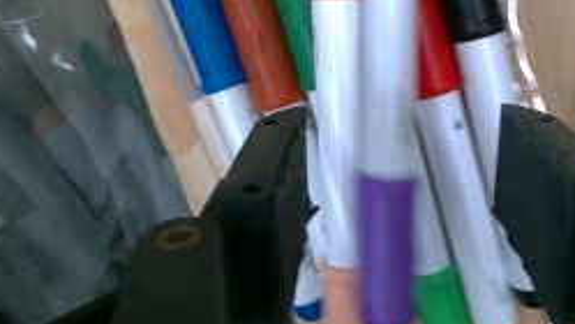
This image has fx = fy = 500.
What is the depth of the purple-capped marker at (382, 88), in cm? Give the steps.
Physical span ≈ 1.3 cm
Edges: (364, 88), (415, 89)
Span in pixels = sqrt((415 - 364)^2 + (89 - 88)^2) = 51 px
Depth = focal length * physical span / span in pixels = 500 * 1.3 / 51 = 12.7 cm
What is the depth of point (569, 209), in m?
0.073
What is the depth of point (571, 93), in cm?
15.3
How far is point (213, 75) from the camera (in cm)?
16.1
